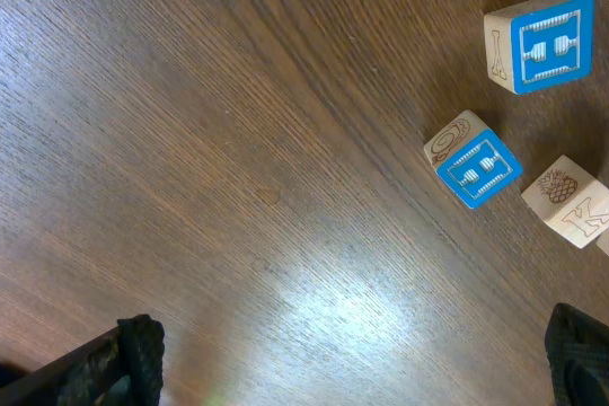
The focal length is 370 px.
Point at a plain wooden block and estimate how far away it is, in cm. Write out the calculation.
Pixel: (574, 203)
Edges: (544, 172), (603, 230)
Apparent size = √((603 - 544)² + (230 - 172)²) = 83 px
Actual size ≈ 4.0 cm
Distance = focal length × actual size / apparent size = 370 × 4.0 / 83 = 17.8 cm
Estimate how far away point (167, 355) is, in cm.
9.1
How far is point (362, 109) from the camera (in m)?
0.183
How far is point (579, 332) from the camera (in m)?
0.076
